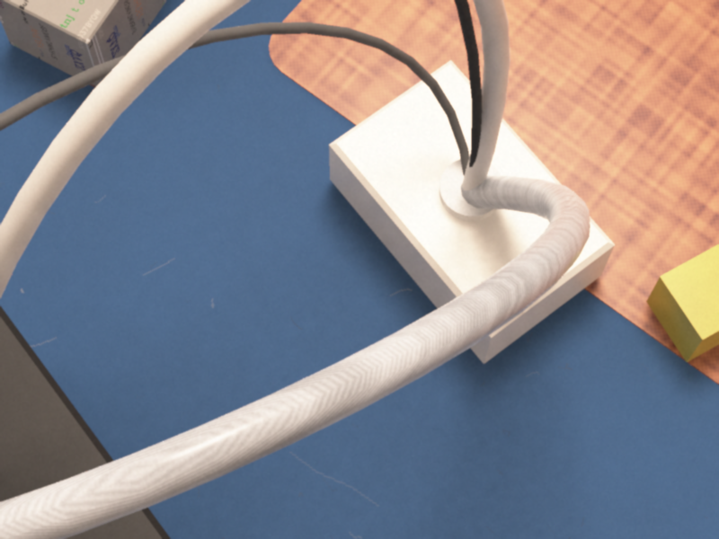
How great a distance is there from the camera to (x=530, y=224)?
548 mm

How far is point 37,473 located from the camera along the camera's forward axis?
1.467ft

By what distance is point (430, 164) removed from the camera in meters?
0.556

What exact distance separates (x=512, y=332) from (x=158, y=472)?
0.252m

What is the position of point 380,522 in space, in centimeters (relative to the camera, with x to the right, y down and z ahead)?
(0.7, 8.9, 54.7)

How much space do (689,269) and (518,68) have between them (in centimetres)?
11.2

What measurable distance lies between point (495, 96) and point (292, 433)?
6.63 inches

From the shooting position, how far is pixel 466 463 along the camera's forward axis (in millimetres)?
555

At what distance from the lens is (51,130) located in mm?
600

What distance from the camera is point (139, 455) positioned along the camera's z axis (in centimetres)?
32.5

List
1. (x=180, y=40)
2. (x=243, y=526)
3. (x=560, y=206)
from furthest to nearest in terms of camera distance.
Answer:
(x=243, y=526) > (x=560, y=206) > (x=180, y=40)

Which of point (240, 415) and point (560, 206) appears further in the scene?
point (560, 206)

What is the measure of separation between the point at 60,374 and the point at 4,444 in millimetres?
116

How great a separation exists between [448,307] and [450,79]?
220 mm

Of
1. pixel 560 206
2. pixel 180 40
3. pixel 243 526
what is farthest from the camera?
pixel 243 526

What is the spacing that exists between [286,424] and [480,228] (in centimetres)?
23.0

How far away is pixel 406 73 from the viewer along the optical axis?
23.95 inches

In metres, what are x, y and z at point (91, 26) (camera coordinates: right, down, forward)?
(-0.099, -0.089, 0.570)

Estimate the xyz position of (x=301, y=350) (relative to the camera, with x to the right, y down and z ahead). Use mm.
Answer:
(-21, 30, 569)

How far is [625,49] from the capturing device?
613 mm

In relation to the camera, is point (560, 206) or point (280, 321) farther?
point (280, 321)

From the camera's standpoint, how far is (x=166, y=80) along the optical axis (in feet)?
1.993

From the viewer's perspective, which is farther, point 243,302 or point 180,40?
point 243,302
